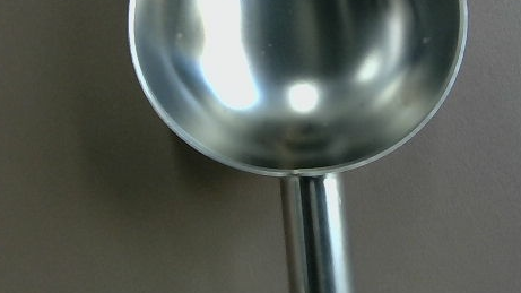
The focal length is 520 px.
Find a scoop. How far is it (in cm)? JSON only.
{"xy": [300, 6], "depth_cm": 16.7}
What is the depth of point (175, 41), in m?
0.157
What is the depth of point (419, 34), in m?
0.157
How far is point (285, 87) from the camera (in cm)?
16.2
